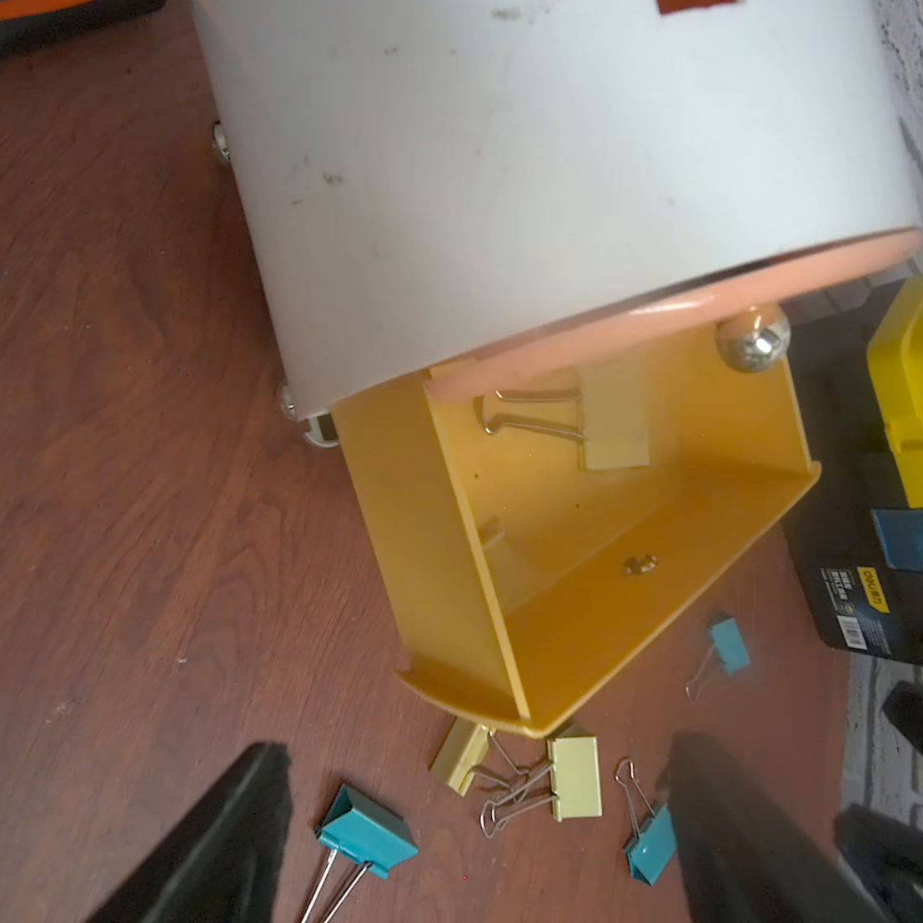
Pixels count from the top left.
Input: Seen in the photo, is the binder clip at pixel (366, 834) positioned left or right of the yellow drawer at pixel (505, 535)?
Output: left
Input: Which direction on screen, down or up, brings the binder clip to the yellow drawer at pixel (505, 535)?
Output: up
